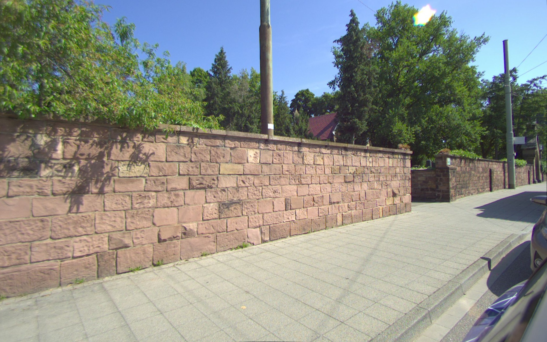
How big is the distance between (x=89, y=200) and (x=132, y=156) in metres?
0.72

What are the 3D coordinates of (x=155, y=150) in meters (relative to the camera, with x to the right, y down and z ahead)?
(-1.61, -0.23, 3.97)

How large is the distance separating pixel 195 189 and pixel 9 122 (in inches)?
89.4

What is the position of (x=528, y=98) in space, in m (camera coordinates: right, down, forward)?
(27.32, -7.00, 29.83)

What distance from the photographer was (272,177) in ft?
17.7

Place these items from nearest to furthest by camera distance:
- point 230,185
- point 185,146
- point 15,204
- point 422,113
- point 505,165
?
point 15,204 < point 185,146 < point 230,185 < point 505,165 < point 422,113

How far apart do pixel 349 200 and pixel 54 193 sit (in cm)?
589

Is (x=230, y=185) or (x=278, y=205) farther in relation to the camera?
(x=278, y=205)

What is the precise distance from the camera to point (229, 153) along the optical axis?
4.79 meters

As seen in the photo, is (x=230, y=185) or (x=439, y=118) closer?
(x=230, y=185)

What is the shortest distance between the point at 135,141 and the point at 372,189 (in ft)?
20.1

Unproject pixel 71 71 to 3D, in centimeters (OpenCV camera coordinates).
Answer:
(-235, -110, 335)

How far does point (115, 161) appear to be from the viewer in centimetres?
364

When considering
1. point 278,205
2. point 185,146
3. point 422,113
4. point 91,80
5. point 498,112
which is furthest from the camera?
point 498,112

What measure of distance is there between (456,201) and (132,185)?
13.2m

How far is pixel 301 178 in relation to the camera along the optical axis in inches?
233

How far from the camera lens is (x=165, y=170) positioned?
4.07 meters

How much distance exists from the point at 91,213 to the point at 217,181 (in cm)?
178

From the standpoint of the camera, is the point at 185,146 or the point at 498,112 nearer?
the point at 185,146

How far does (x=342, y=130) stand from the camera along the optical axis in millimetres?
18129

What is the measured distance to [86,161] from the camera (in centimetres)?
344

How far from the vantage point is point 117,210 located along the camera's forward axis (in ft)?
12.0

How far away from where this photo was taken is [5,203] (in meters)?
2.96
